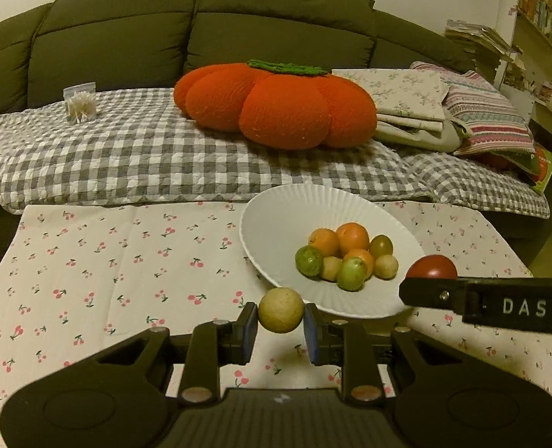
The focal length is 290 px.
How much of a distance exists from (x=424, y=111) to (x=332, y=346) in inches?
25.89

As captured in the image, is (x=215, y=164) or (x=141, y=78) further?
(x=141, y=78)

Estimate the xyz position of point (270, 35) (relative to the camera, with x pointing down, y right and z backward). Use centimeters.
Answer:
(-59.1, -2.1, -76.0)

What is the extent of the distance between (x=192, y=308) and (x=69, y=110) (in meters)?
0.49

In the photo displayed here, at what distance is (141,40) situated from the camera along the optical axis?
2.219ft

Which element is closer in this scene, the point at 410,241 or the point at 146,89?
the point at 410,241

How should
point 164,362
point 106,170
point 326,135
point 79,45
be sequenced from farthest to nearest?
1. point 79,45
2. point 326,135
3. point 106,170
4. point 164,362

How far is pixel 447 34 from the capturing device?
3.243 feet

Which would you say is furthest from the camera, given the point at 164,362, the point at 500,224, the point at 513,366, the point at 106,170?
the point at 500,224

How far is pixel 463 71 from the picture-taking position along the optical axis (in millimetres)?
895

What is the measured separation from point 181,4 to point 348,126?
0.74m

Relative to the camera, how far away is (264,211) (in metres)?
0.33

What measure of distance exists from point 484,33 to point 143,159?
1344 millimetres

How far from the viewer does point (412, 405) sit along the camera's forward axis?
5.0cm

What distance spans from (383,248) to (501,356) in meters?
0.20

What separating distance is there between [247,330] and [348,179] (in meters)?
0.37

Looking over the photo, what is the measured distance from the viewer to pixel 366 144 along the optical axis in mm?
541

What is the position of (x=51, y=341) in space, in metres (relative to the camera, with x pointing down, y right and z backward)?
(0.105, -0.210, -0.190)

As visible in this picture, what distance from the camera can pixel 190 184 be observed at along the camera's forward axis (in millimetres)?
378

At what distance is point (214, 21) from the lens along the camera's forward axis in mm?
730

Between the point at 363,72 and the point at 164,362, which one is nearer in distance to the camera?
the point at 164,362

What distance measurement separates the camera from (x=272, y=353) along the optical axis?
227 mm

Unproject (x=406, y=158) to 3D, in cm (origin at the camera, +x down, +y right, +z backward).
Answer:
(-16.1, 31.3, -63.5)
